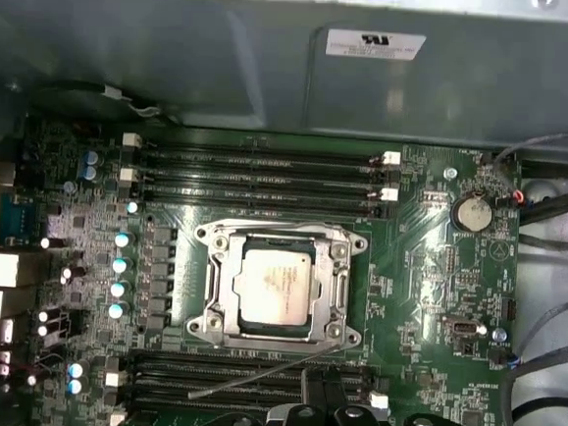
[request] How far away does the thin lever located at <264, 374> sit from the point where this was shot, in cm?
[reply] About 22.4 cm
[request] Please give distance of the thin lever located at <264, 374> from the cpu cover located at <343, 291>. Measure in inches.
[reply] About 2.6 in
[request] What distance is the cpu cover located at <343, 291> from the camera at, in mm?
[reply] About 223 mm
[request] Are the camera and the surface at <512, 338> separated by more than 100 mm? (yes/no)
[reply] Yes
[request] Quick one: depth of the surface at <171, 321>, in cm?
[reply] About 23.0 cm
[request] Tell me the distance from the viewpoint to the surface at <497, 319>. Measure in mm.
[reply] About 227 mm
